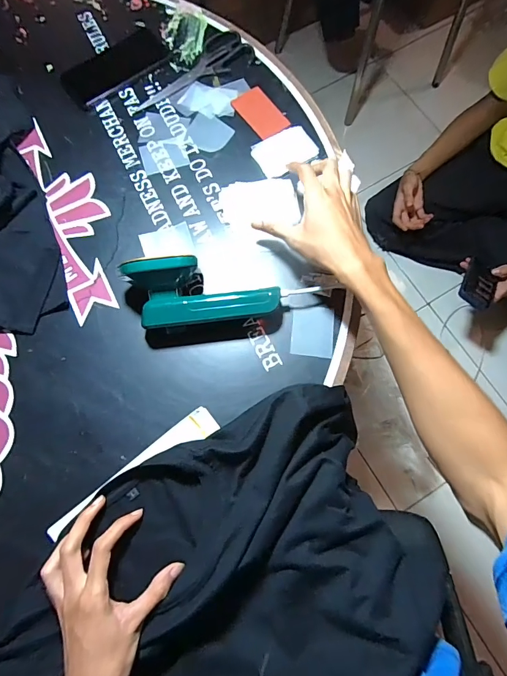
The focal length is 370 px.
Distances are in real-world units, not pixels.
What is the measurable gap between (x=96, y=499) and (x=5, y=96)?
0.557 metres

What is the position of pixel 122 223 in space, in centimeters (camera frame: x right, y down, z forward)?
(-17.8, -15.6, 50.4)

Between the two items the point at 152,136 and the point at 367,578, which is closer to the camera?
the point at 367,578

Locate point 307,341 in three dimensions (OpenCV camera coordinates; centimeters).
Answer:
(6.6, 0.5, 46.0)

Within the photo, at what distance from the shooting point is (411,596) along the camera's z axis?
399 mm

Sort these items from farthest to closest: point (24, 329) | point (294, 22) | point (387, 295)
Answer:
point (294, 22) > point (24, 329) > point (387, 295)

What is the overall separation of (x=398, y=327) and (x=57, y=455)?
403 mm

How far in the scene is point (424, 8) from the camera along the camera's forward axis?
4.112 ft

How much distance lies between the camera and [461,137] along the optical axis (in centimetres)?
91.6

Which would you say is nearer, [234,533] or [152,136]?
[234,533]

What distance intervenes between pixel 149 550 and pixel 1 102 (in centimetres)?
61.7

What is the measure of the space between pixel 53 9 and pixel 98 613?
0.856 metres

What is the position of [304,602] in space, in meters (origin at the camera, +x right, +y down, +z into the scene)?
(0.054, 0.282, 0.395)

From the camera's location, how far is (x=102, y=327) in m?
0.467

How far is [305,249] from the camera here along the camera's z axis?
1.365 feet

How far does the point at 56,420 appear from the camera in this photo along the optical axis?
0.439 m

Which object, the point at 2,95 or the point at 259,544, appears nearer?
the point at 259,544

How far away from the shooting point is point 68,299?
0.475 m

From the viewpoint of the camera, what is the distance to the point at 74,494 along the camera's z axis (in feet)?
1.357

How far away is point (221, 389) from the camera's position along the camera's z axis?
1.466ft

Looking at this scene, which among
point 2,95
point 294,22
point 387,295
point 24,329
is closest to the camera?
point 387,295

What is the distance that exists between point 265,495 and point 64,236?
41.5 centimetres

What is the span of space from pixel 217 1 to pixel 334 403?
1.332 metres
